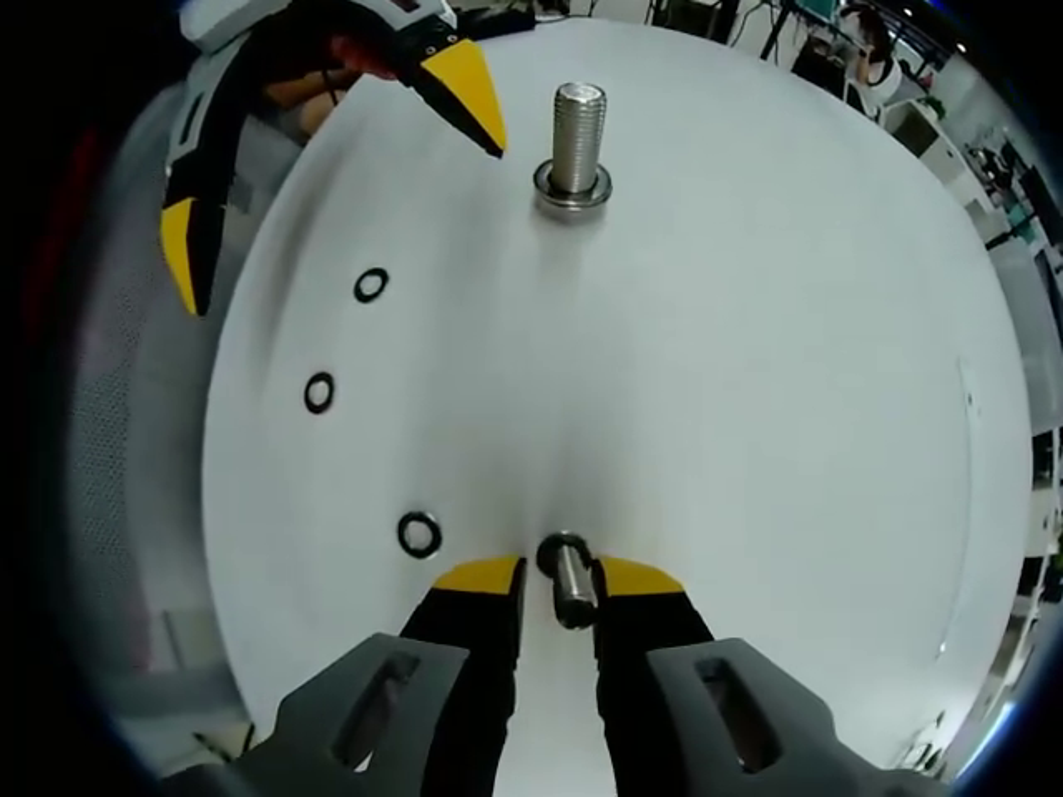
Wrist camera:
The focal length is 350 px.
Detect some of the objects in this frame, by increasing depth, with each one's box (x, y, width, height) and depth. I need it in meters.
black rubber ring: [535, 531, 60, 48], 0.122 m
silver metal bolt: [533, 83, 80, 128], 0.129 m

